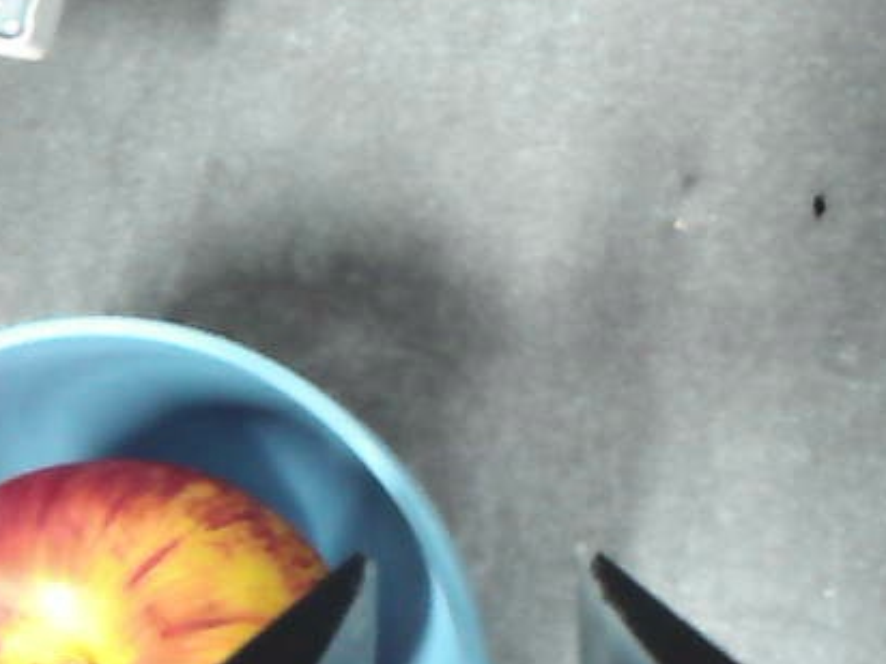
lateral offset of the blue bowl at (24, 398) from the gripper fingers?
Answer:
Left 3.1 inches
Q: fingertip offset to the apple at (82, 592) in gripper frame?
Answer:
Left 2.3 inches, down 0.2 inches, forward 0.2 inches
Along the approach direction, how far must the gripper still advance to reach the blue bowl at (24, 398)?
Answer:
1.6 inches
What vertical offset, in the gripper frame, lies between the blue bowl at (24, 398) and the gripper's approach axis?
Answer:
Up 0.4 inches
